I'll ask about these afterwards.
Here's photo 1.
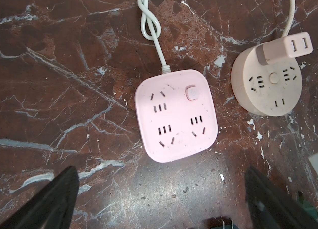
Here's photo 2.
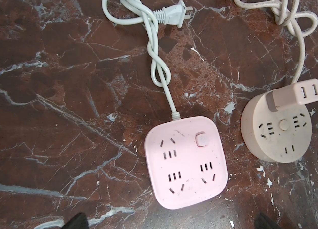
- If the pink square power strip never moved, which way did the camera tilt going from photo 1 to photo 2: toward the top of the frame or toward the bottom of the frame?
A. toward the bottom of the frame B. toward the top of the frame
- B
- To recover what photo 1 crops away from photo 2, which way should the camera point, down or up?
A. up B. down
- A
